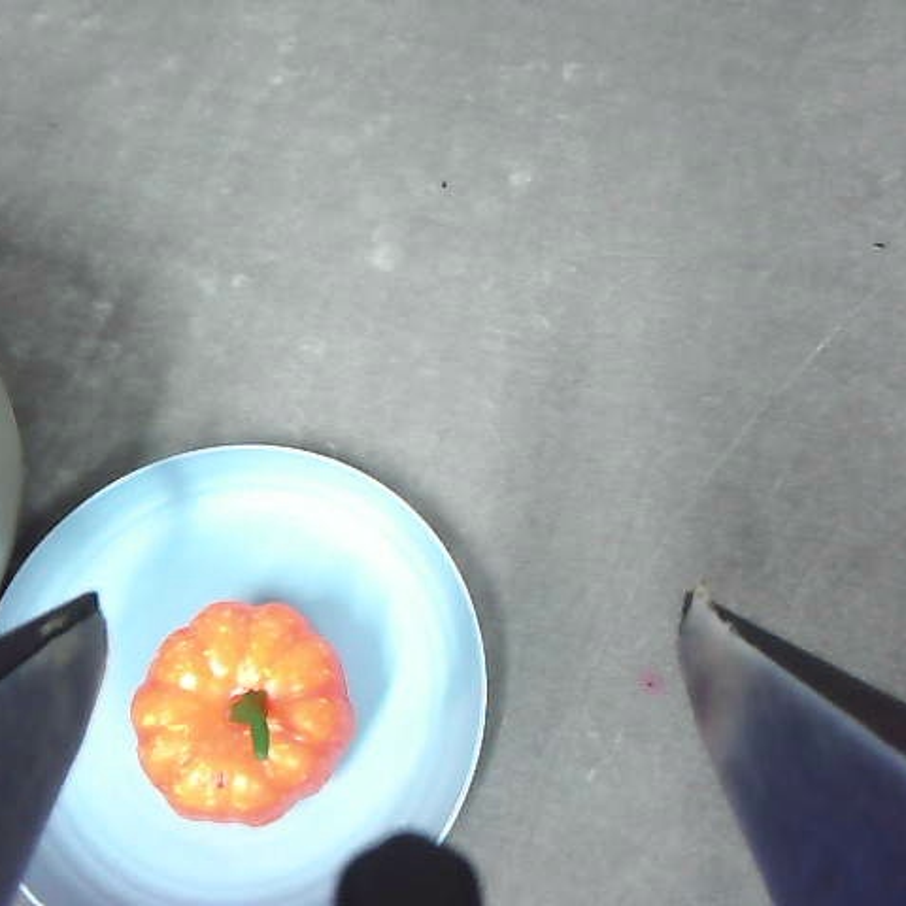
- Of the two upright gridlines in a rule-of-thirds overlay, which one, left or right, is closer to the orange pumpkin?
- left
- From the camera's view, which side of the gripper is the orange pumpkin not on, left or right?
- right
